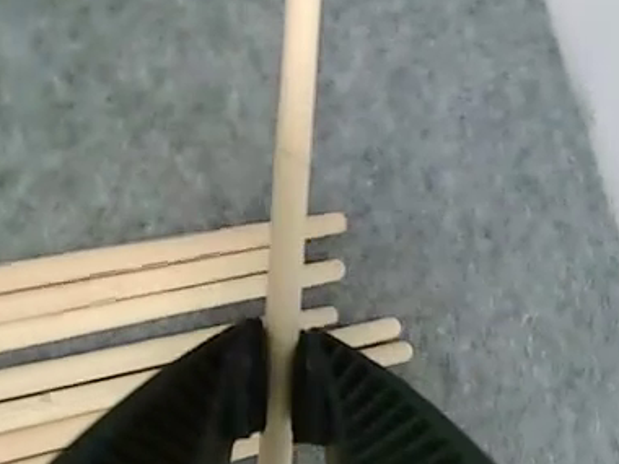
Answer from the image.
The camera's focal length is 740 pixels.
Determine whether point (21, 46) is located at a distance greater than 3.2in from the camera.
=> Yep
What's farther from the viewpoint: point (209, 360) or point (165, 21)? Tell me briefly.
=> Point (165, 21) is more distant.
State how much farther from the camera point (536, 175) is than point (129, 262). Tell me briefly.
=> 3.7in behind.
In this picture, how far from the camera is point (197, 433)? Tell me briefly.
=> Estimated at 4.1in.
Depth estimate for point (7, 202), please. Tell me briefly.
=> Estimated at 6.5in.
what's the real distance point (129, 262) to point (536, 175)
Tell me briefly.
=> Around 6.3in, point to point.
Give me the direct distance from point (21, 46) to point (209, 360). Tell me briefly.
=> Looks like 3.7in.
what's the real distance point (7, 202) to point (197, 433)
Tell me briefly.
=> About 3.4in, straight-line.
